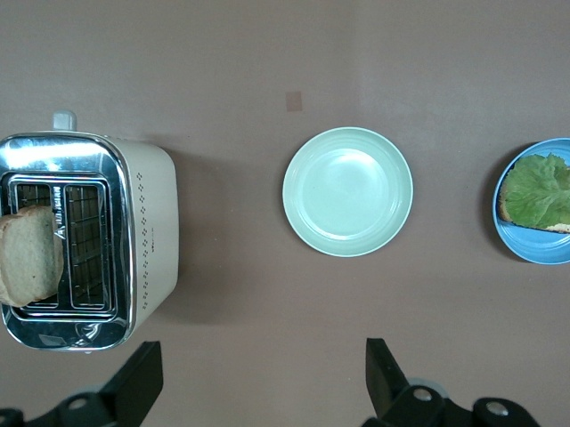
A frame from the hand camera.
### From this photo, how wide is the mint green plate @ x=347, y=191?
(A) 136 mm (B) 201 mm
B

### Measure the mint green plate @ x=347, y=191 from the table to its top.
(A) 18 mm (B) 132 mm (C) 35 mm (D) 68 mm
A

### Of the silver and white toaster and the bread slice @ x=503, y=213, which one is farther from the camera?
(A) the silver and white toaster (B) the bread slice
B

